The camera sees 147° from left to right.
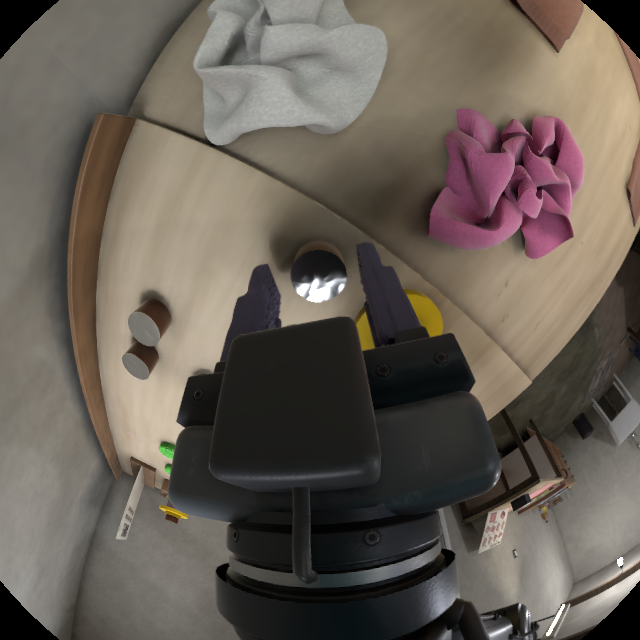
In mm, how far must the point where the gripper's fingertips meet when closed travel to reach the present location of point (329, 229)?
36

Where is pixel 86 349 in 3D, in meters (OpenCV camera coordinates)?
(-0.277, 0.035, 0.201)

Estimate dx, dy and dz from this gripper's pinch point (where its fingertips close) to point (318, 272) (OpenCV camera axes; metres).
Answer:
(0.002, 0.000, 0.001)

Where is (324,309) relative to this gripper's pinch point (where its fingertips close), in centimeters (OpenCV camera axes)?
(0.6, 2.2, 4.6)

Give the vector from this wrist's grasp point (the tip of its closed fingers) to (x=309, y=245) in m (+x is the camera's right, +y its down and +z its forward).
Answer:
(-0.005, -0.019, 0.006)

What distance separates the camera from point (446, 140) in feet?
0.43

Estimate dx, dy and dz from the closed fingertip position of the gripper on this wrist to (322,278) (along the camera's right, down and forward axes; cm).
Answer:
(0.4, 0.4, 0.4)

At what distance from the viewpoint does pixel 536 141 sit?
0.350 ft

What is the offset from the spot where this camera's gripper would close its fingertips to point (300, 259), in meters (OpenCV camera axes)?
(-0.010, -0.007, -0.003)

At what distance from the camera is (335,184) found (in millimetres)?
158

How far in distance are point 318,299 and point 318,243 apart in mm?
38

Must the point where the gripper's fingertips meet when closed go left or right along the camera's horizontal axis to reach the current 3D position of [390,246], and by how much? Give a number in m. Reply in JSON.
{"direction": "right", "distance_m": 0.057}

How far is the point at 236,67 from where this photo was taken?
0.261 ft

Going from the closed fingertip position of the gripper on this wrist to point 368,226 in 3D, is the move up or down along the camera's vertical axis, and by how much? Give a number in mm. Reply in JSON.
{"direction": "up", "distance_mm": 39}

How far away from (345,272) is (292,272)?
0.111 ft

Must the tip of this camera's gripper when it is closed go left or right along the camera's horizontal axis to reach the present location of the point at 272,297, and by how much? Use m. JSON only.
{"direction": "left", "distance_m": 0.026}

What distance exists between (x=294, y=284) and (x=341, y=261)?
0.03 m

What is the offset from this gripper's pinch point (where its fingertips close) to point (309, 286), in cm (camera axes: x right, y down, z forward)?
(-0.4, 0.9, 0.7)

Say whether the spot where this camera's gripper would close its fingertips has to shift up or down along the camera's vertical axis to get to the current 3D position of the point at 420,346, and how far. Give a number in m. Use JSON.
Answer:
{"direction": "down", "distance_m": 0.039}

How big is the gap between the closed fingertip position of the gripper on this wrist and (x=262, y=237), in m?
0.05
